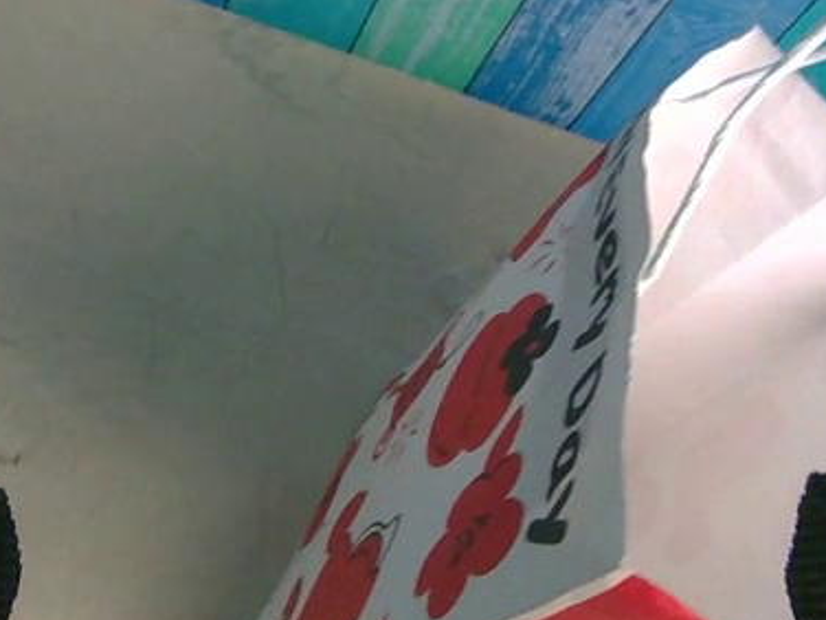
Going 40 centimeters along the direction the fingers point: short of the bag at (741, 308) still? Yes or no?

no

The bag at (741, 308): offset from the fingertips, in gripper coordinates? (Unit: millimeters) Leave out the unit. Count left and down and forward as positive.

[-126, 98, 199]

